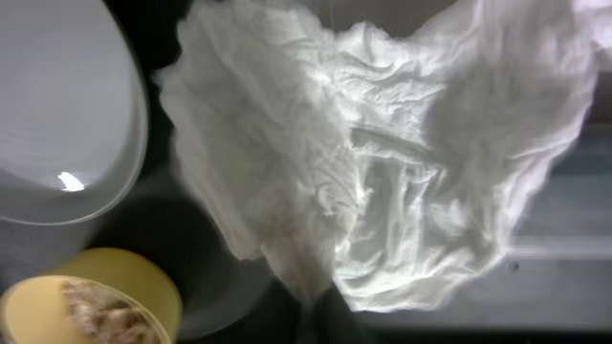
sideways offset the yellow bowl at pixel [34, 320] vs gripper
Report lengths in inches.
7.9 inches to the left.
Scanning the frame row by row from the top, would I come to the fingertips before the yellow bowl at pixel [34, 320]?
Yes.
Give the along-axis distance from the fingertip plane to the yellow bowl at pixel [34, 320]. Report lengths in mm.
89 millimeters.
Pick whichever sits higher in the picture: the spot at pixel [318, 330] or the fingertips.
The fingertips.
